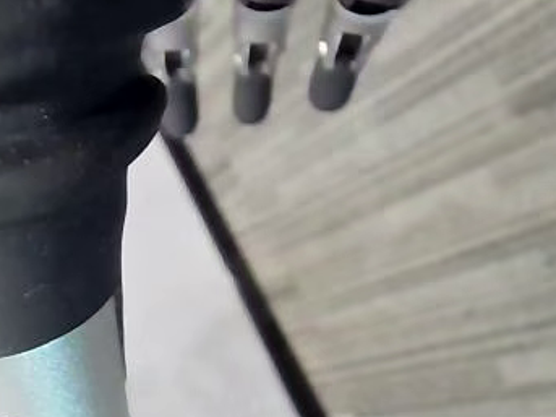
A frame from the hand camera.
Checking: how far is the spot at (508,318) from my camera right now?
About 613 mm.
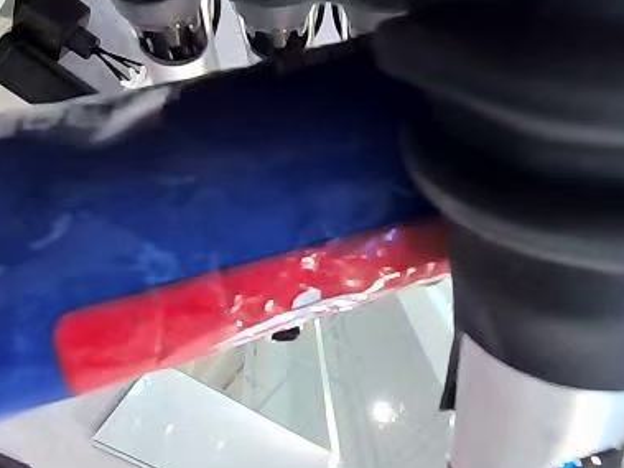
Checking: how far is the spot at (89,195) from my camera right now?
About 71 mm.
